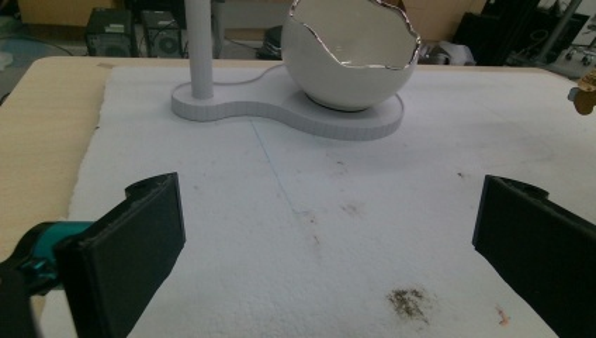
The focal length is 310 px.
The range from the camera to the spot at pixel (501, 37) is 129.8 cm.
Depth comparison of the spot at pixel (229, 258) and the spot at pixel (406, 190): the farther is the spot at pixel (406, 190).
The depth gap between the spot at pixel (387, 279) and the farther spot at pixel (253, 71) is 19.6 cm.
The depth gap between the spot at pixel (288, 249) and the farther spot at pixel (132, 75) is 15.2 cm.
